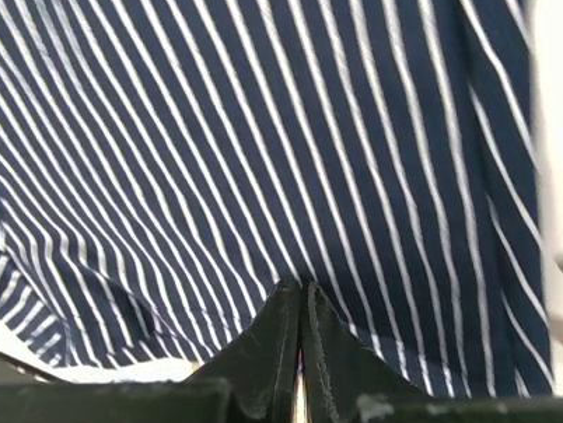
more distant of the spot at x=314, y=341 / the spot at x=318, y=269	The spot at x=318, y=269
closer: the spot at x=504, y=195 or the spot at x=23, y=371	The spot at x=504, y=195
the spot at x=371, y=97 range from camera	10.8 cm
the spot at x=504, y=195 → the spot at x=371, y=97 length	3.3 cm
point-to-point distance the spot at x=535, y=262–the spot at x=348, y=223	4.2 cm
distance camera to the spot at x=348, y=223	12.9 cm
camera-to-spot at x=535, y=262 distance	11.4 cm
straight-line distance the spot at x=314, y=341 to the spot at x=318, y=269	4.5 cm
